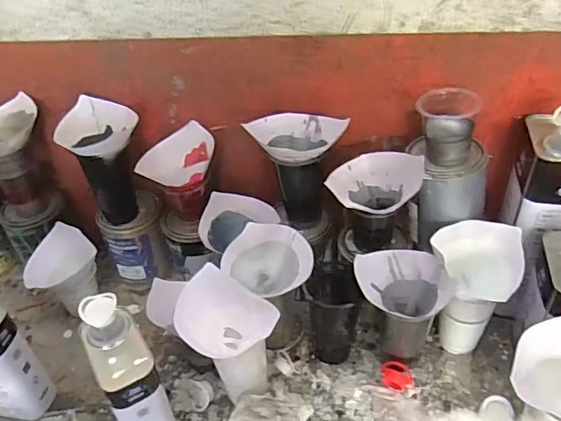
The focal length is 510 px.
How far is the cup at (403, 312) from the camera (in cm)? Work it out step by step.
Edges: (404, 249), (404, 361)
Actual size ≈ 15.0 cm
Size in pixels = 361 - 249 = 112 px
Distance = focal length * actual size / size in pixels = 510 * 15.0 / 112 = 68.3 cm
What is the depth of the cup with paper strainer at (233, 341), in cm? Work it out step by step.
Edges: (184, 286), (266, 388)
Actual size ≈ 17.1 cm
Size in pixels = sqrt((266 - 184)^2 + (388 - 286)^2) = 131 px
Distance = focal length * actual size / size in pixels = 510 * 17.1 / 131 = 66.6 cm
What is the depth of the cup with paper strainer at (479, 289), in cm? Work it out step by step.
Edges: (465, 220), (465, 354)
Actual size ≈ 18.5 cm
Size in pixels = 354 - 220 = 134 px
Distance = focal length * actual size / size in pixels = 510 * 18.5 / 134 = 70.4 cm
